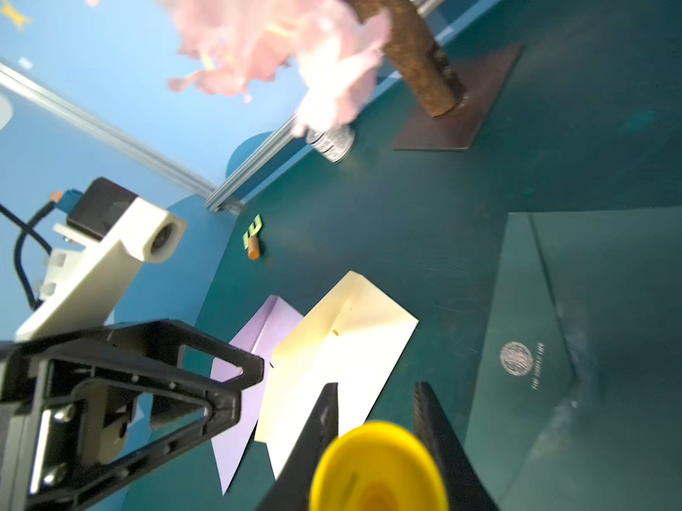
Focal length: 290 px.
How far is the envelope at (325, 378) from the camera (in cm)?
35.1
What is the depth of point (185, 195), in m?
0.82
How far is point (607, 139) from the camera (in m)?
0.23
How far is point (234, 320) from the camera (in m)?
0.57
